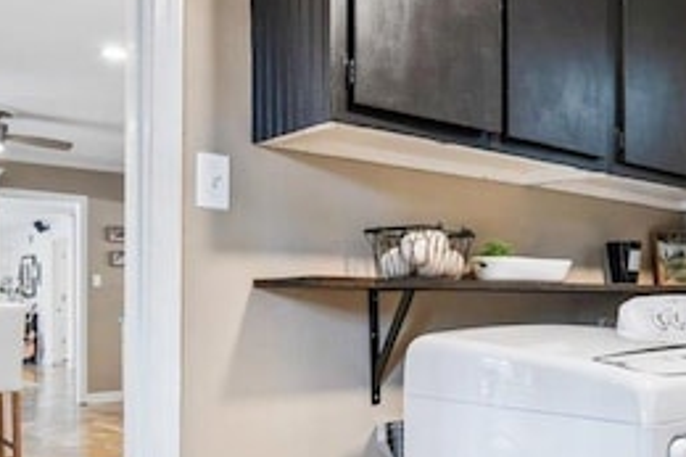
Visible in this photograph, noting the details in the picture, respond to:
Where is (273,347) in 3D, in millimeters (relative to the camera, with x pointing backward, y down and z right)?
(-1776, 268, -143)

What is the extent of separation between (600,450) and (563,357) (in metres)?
0.19

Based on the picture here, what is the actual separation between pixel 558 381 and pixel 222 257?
77cm

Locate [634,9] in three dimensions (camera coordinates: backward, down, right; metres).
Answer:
(-2.12, -0.61, 0.82)

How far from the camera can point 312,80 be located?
1571 millimetres

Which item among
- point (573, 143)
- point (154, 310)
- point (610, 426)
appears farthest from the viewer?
point (573, 143)

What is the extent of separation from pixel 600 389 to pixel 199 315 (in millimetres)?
847

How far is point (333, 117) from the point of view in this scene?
153 cm

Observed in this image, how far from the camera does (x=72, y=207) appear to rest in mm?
8141

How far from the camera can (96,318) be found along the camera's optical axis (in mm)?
8055

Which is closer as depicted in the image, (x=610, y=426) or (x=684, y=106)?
(x=610, y=426)

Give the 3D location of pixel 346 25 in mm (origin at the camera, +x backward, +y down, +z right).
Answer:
(-1546, -382, 21)

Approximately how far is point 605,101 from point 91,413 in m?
6.30

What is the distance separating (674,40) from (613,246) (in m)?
0.69

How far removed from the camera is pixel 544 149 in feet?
6.25

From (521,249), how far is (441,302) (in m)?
0.39

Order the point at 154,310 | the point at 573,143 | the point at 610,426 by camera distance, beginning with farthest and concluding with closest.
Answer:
the point at 573,143, the point at 154,310, the point at 610,426

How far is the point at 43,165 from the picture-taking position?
7.91m

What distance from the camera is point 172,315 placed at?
164cm

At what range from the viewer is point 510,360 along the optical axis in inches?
55.5

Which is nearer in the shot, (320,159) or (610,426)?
(610,426)

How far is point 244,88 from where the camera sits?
177cm

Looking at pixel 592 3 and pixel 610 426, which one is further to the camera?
pixel 592 3
